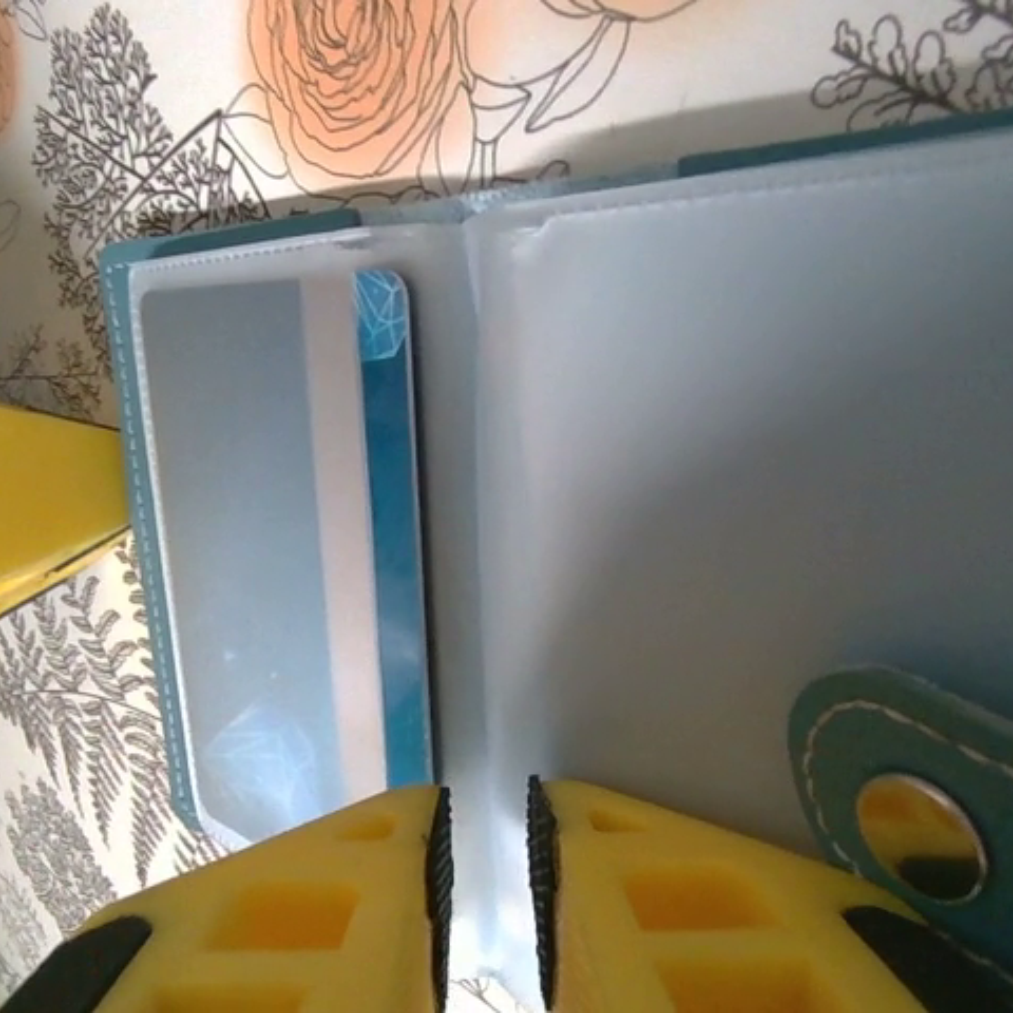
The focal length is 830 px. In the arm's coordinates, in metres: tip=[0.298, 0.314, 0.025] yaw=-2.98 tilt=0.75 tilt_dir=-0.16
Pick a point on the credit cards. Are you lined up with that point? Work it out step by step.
Credit cards: pixel (254, 549)
Where the gripper would land if lowered vertically: (520, 799)
Offset right in the image ~ -0.041 m
Offset up in the image ~ 0.025 m
Image right, in the arm's axes = (cos(yaw), sin(yaw)) = (cos(-2.98), sin(-2.98)) = (-0.987, -0.161)
Image up, in the arm's axes = (-sin(yaw), cos(yaw)) = (0.161, -0.987)
Move = offset right * image right + offset up * image up = -0.041 * (-0.987, -0.161) + 0.025 * (0.161, -0.987) = (0.044, -0.018) m
Target = tip + move = (0.298, 0.314) + (0.044, -0.018) = (0.342, 0.296) m
Length of the move = sqrt(0.044**2 + (-0.018)**2) = 0.048 m
Lined up (within 0.02 m)? 0.048 >= 0.02, so no
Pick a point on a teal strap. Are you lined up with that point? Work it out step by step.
Teal strap: pixel (982, 784)
Where the gripper would land if lowered vertically: (520, 799)
Offset right in the image ~ 0.047 m
Offset up in the image ~ 0.023 m
Image right, in the arm's axes = (cos(yaw), sin(yaw)) = (cos(-2.98), sin(-2.98)) = (-0.987, -0.161)
Image up, in the arm's axes = (-sin(yaw), cos(yaw)) = (0.161, -0.987)
Move = offset right * image right + offset up * image up = 0.047 * (-0.987, -0.161) + 0.023 * (0.161, -0.987) = (-0.043, -0.030) m
Target = tip + move = (0.298, 0.314) + (-0.043, -0.030) = (0.255, 0.284) m
Length of the move = sqrt((-0.043)**2 + (-0.030)**2) = 0.052 m
Lined up (within 0.02 m)? 0.052 >= 0.02, so no
